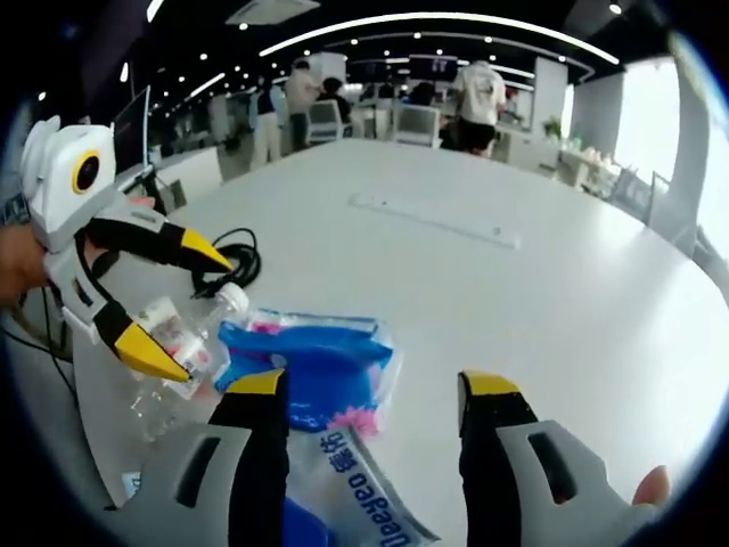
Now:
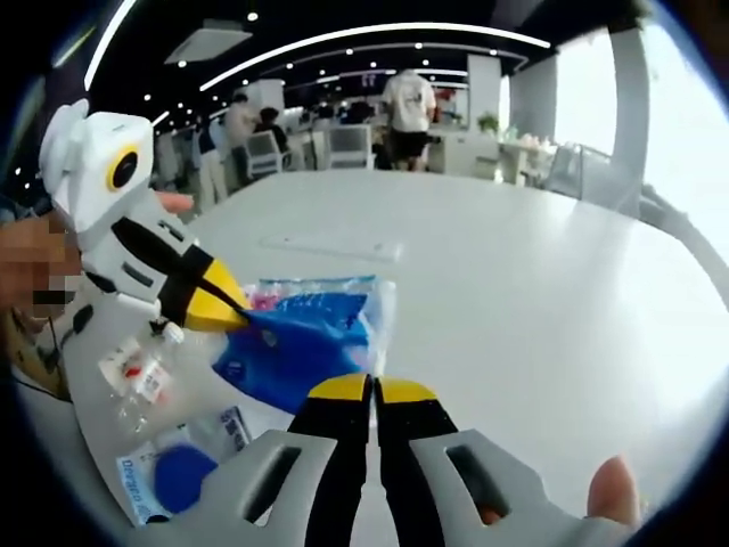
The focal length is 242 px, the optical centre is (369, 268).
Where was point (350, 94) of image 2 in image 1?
[418, 76]
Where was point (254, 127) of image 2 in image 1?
[317, 95]
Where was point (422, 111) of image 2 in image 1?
[492, 104]
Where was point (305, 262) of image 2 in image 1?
[416, 231]
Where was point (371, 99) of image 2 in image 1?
[440, 85]
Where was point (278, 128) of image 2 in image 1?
[342, 99]
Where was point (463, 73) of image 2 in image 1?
[529, 75]
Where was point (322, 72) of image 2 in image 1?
[387, 53]
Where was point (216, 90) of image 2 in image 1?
[276, 57]
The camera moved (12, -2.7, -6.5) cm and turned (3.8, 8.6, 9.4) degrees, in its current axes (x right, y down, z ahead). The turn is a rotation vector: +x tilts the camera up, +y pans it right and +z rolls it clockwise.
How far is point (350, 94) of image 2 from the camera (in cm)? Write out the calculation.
In image 1: (418, 76)
Lens distortion: too large to triangulate
Estimated depth ≈ 251.5 cm
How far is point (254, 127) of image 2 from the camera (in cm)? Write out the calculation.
In image 1: (317, 95)
Lens distortion: too large to triangulate
Estimated depth ≈ 258.5 cm
